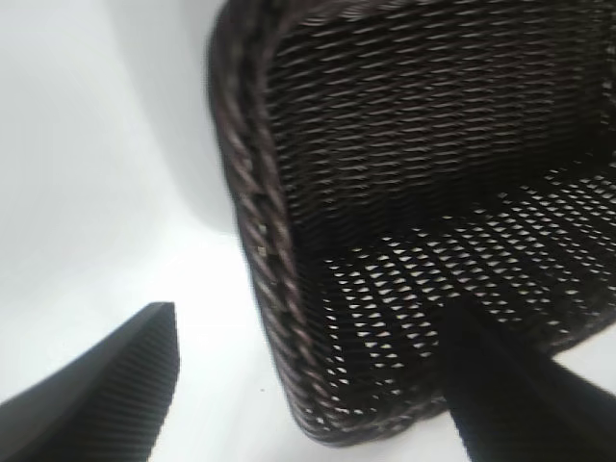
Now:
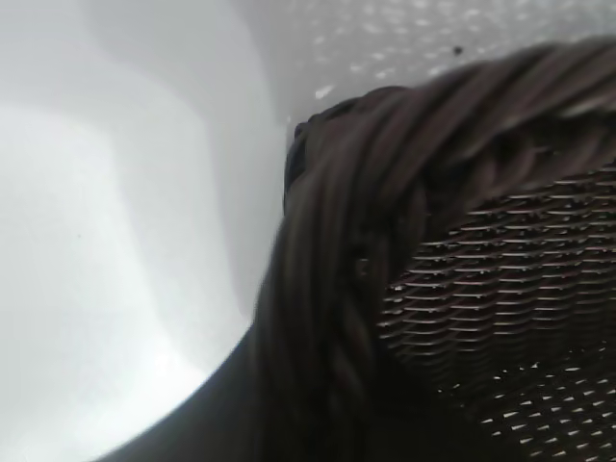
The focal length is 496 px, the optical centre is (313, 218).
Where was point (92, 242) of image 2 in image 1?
[113, 139]
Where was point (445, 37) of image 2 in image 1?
out of view
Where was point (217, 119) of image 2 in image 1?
[199, 44]
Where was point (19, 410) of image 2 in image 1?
[63, 273]
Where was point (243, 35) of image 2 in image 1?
out of view
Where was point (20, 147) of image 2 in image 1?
[60, 65]
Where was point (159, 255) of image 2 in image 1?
[161, 150]
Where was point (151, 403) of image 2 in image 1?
[160, 270]
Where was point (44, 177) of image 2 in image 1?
[77, 88]
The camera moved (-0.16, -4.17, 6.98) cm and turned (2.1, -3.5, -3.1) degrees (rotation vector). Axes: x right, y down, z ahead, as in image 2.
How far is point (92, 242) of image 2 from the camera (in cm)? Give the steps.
In image 1: (113, 139)
Lens distortion: small
Without the rotation = (113, 139) rotated by (-2.1, 3.5, 3.1) degrees = (152, 149)
Disparity in y = 149 − 242 = -93 px
Pixels from centre = 149 − 218 = -69 px
Depth = (focal length × move down − pixels from centre × move ahead) / disparity = (496 × (-4.17) − (-69) × 6.98) / (-93) = (-2068.32 − (-481.62)) / (-93) = -1586.7 / (-93) = 17.1 cm
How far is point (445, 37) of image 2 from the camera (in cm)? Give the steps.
In image 1: out of view, so can't triangulate
Depth ≈ 18.6 cm
